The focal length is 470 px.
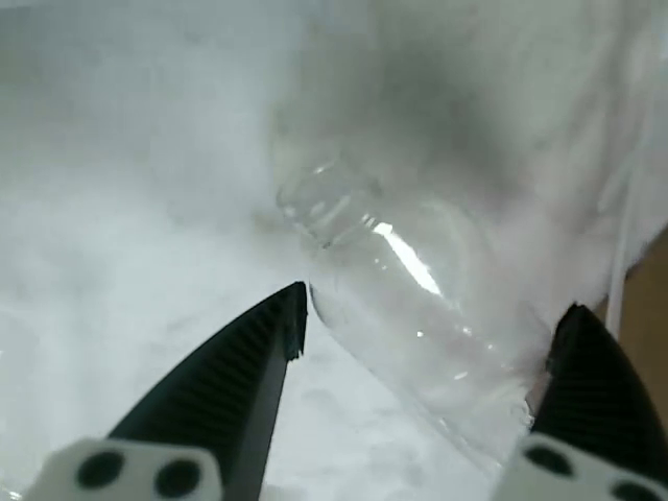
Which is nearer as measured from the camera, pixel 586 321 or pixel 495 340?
pixel 586 321

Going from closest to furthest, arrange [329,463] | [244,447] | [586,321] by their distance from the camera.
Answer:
[244,447] < [586,321] < [329,463]

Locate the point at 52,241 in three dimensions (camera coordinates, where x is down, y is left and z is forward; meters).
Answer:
(-0.003, 0.088, 0.143)

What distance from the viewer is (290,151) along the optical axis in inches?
5.39

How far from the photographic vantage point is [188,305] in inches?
6.13

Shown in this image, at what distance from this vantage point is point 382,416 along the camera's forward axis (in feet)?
0.598

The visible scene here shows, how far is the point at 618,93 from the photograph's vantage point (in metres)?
0.136

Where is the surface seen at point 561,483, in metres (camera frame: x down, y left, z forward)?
(0.035, -0.033, 0.070)

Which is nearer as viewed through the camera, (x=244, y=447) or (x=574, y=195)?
(x=244, y=447)

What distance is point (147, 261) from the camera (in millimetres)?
148

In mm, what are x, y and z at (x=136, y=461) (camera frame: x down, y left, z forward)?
(33, 32, 74)

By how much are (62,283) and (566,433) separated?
0.145 meters

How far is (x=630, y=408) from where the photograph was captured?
88 mm

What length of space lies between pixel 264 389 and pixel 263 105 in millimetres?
76

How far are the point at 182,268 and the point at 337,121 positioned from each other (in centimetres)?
6.7

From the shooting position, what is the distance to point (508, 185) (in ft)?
0.480

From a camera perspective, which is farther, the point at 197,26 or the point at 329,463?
the point at 329,463

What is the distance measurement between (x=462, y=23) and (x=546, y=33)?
0.078 feet

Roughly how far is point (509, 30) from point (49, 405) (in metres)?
0.191

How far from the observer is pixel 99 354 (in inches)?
6.29

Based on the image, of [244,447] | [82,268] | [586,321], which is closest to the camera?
[244,447]

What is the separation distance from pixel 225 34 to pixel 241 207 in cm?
4.7

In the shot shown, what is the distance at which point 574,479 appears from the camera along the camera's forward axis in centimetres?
7.1
